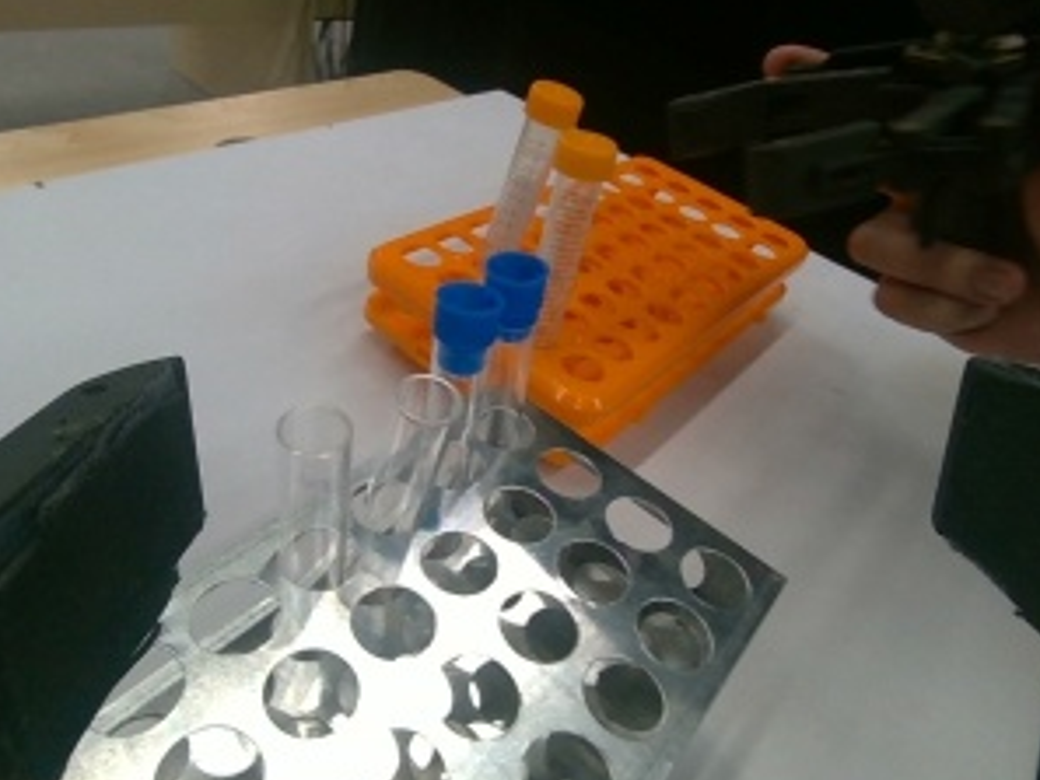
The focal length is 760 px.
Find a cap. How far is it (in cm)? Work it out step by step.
Pixel: (467, 306)
Endpoints: (469, 285), (469, 376)
Apparent size = 376 - 285 = 91 px
Physical size: about 2.2 cm
Depth = focal length * physical size / apparent size = 760 * 2.2 / 91 = 18.4 cm
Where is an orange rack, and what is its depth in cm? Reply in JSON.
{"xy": [691, 260], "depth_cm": 38.6}
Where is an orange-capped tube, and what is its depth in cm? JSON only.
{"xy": [555, 103], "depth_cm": 28.4}
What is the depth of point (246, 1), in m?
1.65
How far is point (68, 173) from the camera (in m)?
0.44
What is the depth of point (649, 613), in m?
0.18
